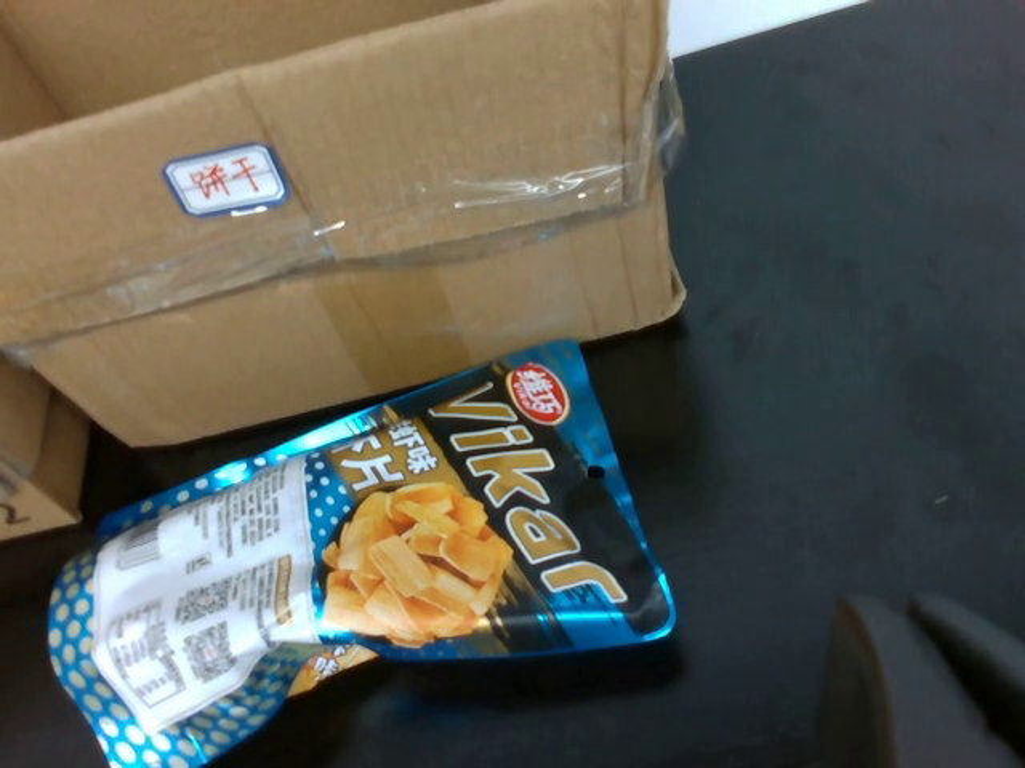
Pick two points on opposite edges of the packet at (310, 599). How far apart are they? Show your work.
Physical size ≈ 22.7 cm
Endpoints: (67, 690), (623, 482)
Apparent size = √((623 - 67)² + (690 - 482)²) = 594 px
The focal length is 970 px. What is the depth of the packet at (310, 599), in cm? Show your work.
Depth = focal length × physical size / apparent size = 970 × 22.7 / 594 = 37.1 cm
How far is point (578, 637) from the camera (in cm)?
35.6
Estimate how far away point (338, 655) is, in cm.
38.1
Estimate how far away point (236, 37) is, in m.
0.490
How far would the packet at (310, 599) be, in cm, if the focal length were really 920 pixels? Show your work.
Depth = focal length × physical size / apparent size = 920 × 22.7 / 594 = 35.2 cm
